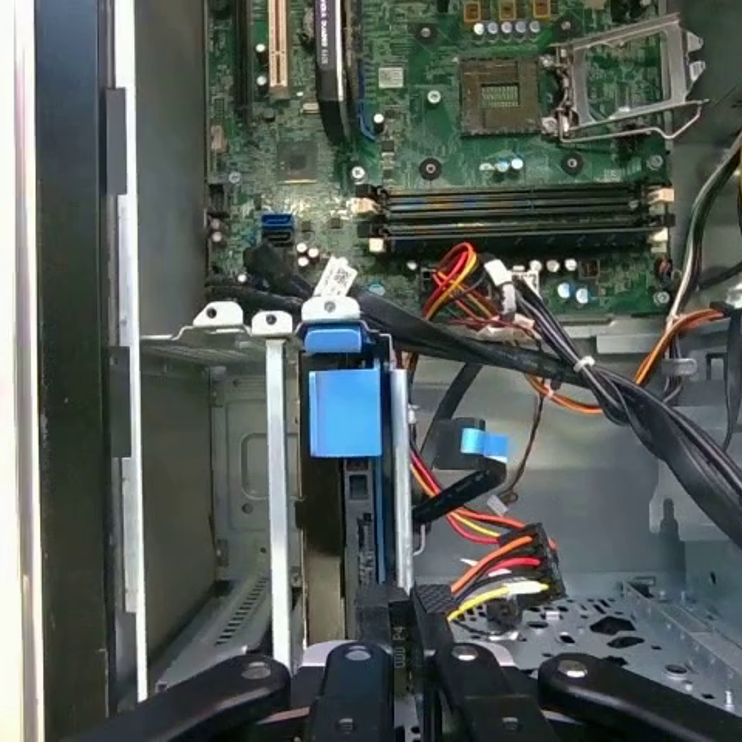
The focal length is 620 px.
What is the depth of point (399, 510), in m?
0.194
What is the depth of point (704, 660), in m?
0.236
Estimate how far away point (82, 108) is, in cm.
17.3
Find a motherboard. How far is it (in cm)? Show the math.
Position in the image: (387, 132)
Edge pixels: (209, 159), (668, 159)
Apparent span = 668 − 209 = 459 px
Actual span ≈ 24.4 cm
Distance = focal length × actual span ÷ apparent span = 620 × 24.4 ÷ 459 = 33.0 cm
